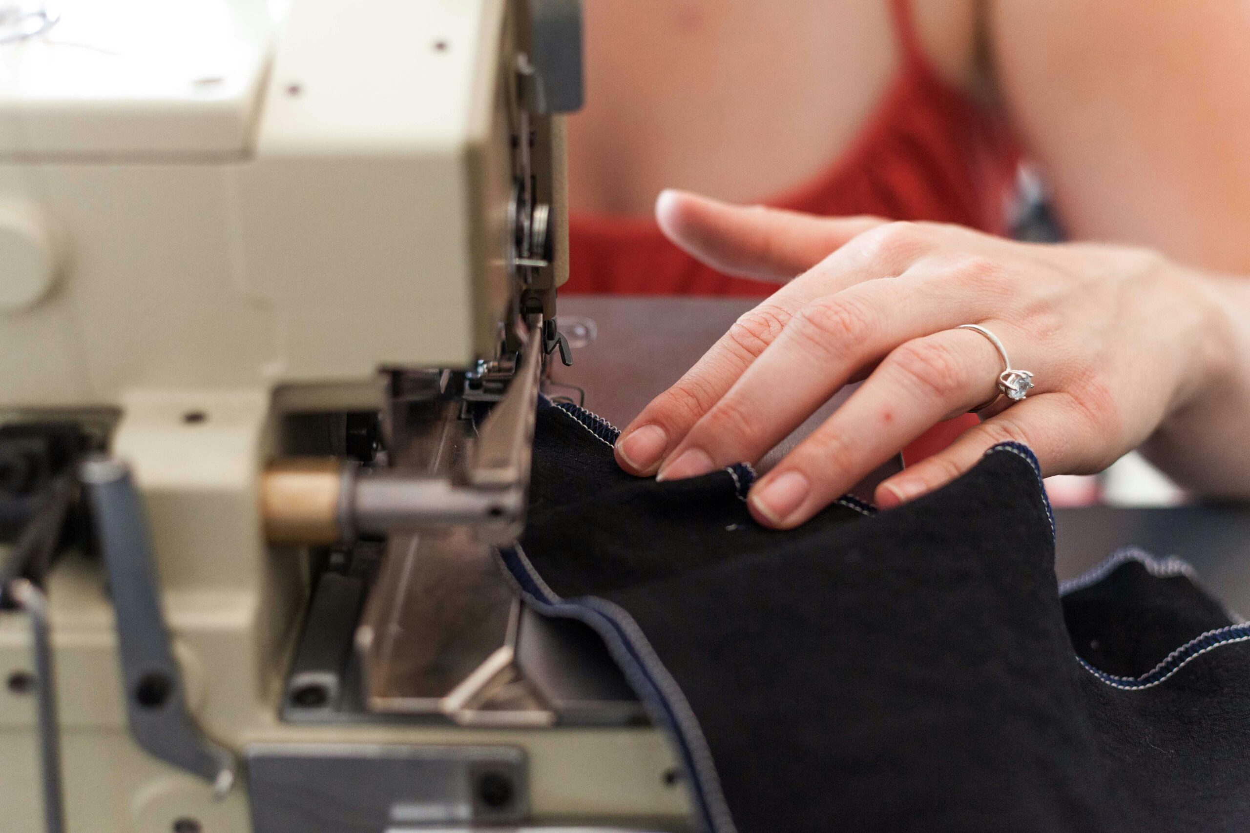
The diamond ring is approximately 1.7 cm in width.
